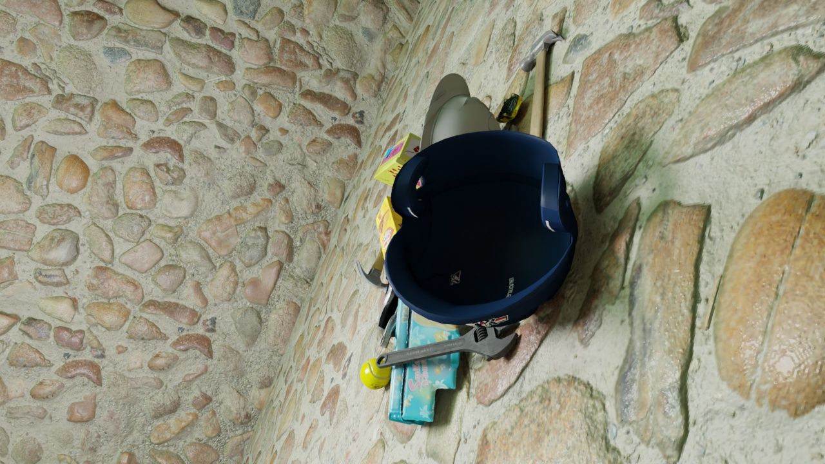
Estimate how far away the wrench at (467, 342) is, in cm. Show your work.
Edge pixels: (381, 354), (515, 345)
Physical span across the line of sight ≈ 20.5 cm
Apparent span = √((515 - 381)² + (354 - 345)²) = 134 px
Focal length ≈ 590 px
Depth = focal length × physical span / apparent span = 590 × 20.5 / 134 = 90.3 cm
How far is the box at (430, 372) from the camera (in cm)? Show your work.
Edge pixels: (401, 301), (392, 421)
Physical span across the line of sight ≈ 20.2 cm
Apparent span = √((401 - 392)² + (421 - 301)²) = 120 px
Depth = focal length × physical span / apparent span = 590 × 20.2 / 120 = 99.3 cm
